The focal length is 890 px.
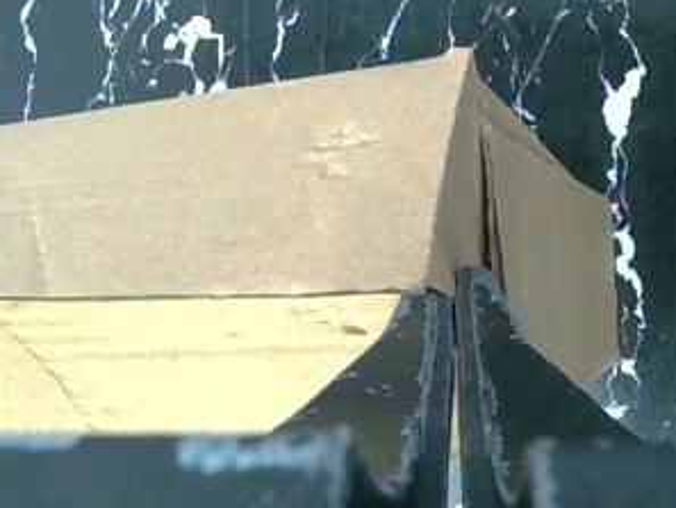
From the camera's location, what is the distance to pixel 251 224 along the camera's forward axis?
0.526 feet

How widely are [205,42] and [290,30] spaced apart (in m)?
0.041

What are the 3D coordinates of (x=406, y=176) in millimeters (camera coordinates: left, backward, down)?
(-12, -149, -13)

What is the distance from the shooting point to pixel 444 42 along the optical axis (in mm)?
354

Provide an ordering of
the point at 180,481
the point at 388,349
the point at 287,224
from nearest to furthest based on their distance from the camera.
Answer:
the point at 180,481
the point at 388,349
the point at 287,224

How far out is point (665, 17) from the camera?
31.7cm

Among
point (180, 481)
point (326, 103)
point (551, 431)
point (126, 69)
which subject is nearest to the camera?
point (180, 481)

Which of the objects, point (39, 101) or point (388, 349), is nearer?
point (388, 349)

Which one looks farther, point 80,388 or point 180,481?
point 80,388

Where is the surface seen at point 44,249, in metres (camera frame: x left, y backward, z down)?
(0.056, -0.182, -0.001)

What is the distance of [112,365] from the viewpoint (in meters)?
0.186

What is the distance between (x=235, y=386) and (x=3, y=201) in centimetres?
6.9

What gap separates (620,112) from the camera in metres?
0.324

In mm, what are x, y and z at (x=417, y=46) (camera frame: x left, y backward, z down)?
(-33, -358, -85)

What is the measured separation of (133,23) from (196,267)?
11.21 inches

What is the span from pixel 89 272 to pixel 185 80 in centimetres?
24.5

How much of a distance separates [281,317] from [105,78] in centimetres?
29.8

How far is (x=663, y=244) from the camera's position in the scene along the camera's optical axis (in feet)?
1.043

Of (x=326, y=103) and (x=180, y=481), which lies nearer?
(x=180, y=481)

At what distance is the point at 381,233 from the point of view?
0.467 ft

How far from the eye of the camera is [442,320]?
0.119 metres

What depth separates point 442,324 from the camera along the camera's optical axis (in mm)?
117

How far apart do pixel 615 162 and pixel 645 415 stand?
94 mm
